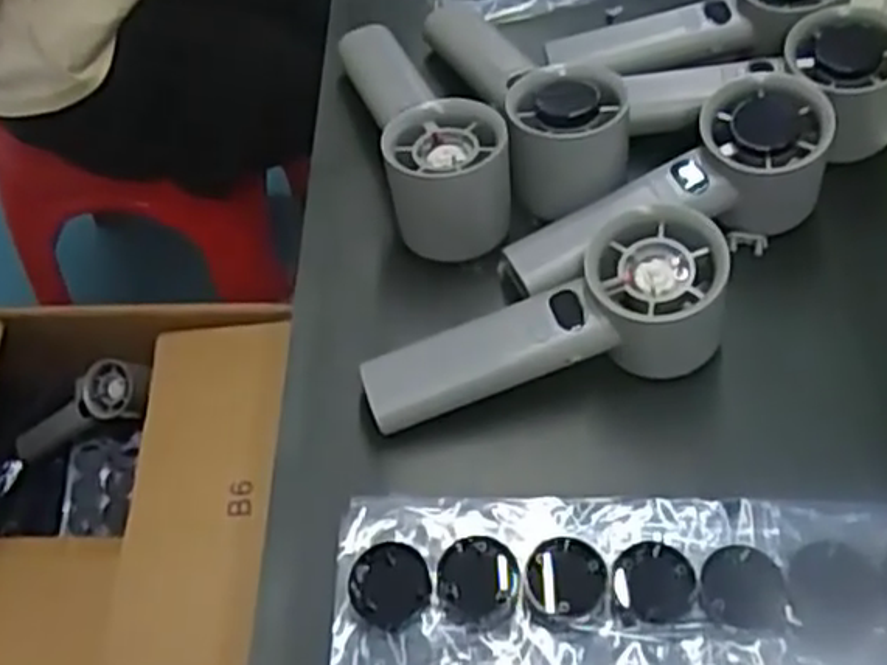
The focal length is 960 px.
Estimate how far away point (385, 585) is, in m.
0.36
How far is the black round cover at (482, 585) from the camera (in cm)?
35.7
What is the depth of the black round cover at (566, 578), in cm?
35.0
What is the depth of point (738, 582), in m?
0.35
